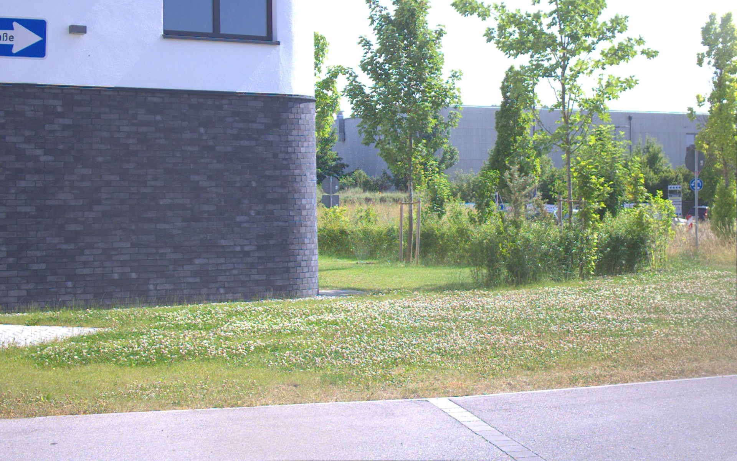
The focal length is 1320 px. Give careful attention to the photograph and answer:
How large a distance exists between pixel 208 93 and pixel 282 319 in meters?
4.40

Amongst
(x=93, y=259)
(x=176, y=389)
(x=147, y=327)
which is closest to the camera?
(x=176, y=389)

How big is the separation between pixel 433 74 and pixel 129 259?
1209 centimetres

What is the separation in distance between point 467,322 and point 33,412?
626 cm

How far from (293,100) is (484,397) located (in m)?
9.41

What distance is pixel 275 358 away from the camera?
11.6 metres

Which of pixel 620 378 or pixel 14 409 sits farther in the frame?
pixel 620 378

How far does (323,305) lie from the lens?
17211mm

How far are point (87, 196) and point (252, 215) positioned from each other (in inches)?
93.6

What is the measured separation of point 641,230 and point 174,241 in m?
7.99

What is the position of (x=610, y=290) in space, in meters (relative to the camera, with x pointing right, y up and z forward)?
(3.32, -0.87, 17.82)

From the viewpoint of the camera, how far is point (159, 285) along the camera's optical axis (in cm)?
1752

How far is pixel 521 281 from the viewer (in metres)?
19.6

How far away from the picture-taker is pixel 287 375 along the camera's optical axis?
10.6 m

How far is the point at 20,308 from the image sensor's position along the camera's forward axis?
16.6m

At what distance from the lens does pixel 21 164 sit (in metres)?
16.6

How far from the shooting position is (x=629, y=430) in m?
8.37

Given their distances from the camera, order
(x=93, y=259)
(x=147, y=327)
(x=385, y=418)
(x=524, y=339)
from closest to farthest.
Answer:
(x=385, y=418), (x=524, y=339), (x=147, y=327), (x=93, y=259)

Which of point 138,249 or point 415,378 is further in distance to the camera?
point 138,249

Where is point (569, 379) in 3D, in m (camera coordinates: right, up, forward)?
(1.63, -1.22, 10.51)

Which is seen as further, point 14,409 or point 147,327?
point 147,327

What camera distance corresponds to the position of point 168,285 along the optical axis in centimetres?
1762

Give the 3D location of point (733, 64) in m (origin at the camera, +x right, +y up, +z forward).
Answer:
(8.92, 3.88, 31.88)
